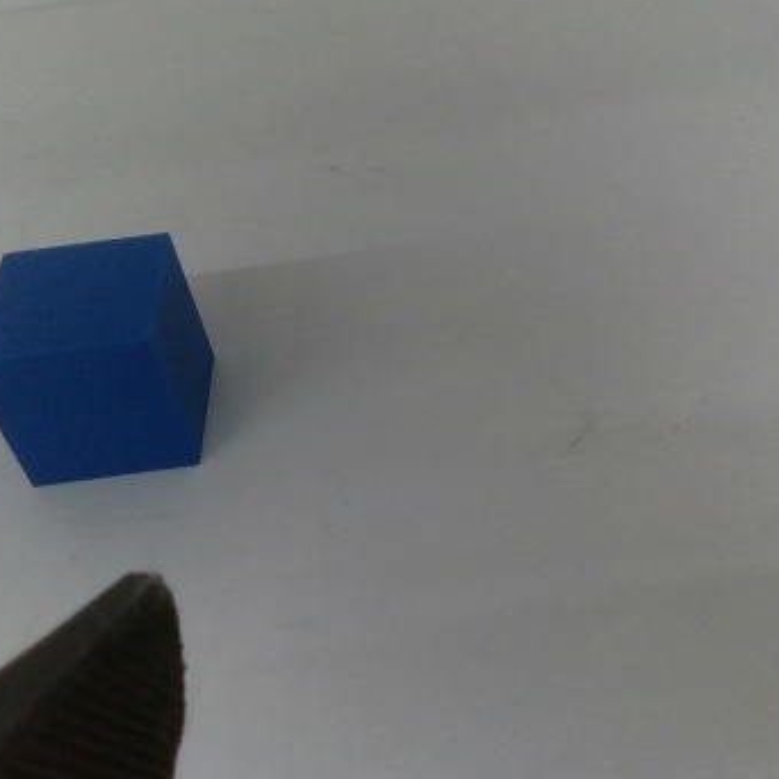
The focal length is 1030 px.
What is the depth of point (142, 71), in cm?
51.7
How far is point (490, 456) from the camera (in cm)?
30.1
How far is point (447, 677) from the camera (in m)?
0.249
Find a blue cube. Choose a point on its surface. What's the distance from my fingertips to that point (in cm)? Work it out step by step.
Where the fingertips would meet: at (497, 641), depth ≈ 11.9 cm
Blue cube: at (92, 356), depth ≈ 27.6 cm
Forward = object depth - fingertip depth = 27.6 - 11.9 = 15.7 cm
Right of the fingertips ≈ -10.0 cm
Down from the fingertips ≈ -3.4 cm
Total distance = √(forward² + right² + down²) = √(15.7² + (-10.0)² + (-3.4)²) = 18.9 cm
